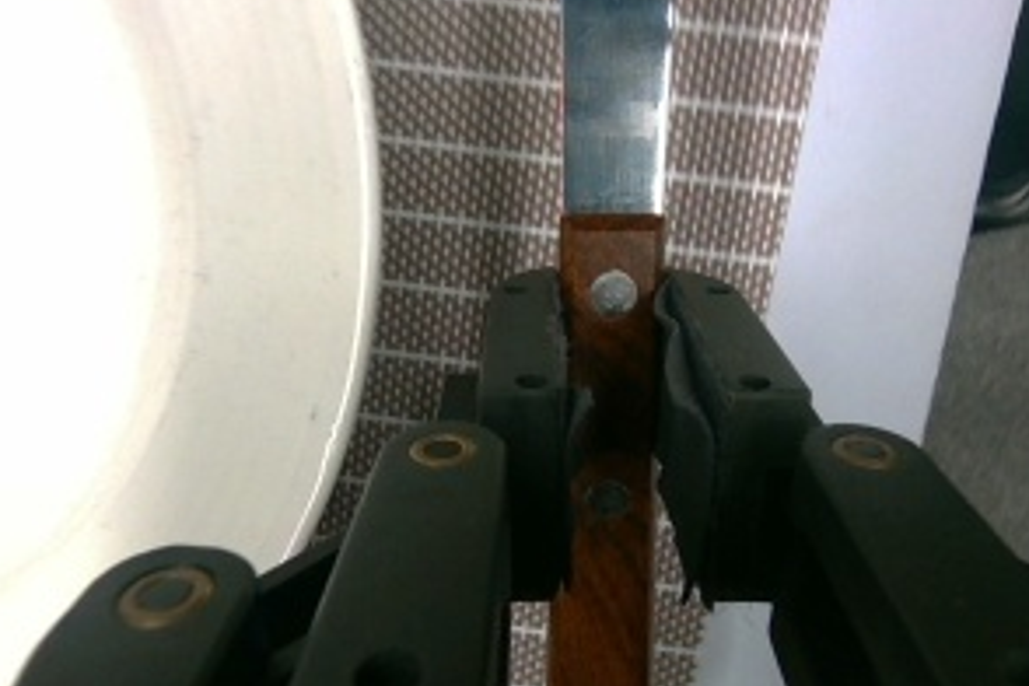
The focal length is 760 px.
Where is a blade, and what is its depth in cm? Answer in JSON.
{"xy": [621, 162], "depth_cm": 9.2}
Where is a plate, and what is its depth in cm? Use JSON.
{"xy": [96, 145], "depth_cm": 12.8}
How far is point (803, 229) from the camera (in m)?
0.14
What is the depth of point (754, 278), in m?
0.14
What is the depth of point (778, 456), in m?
0.08
